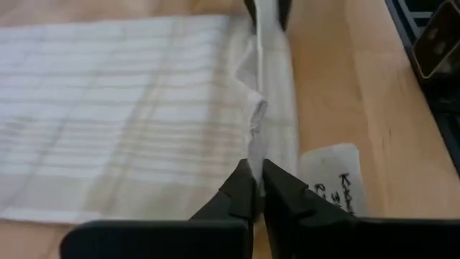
### how far is the paper tag away from the gripper tips
About 5.9 centimeters.

### How far are the fingers' ends from the cloth at pixel 134,108?
About 13.6 centimeters.

